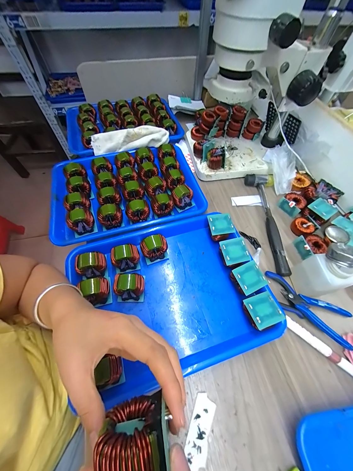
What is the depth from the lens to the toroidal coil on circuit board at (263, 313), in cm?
28.9
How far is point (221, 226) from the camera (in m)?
0.35
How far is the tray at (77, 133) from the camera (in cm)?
55.5
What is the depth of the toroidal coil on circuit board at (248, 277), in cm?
31.7
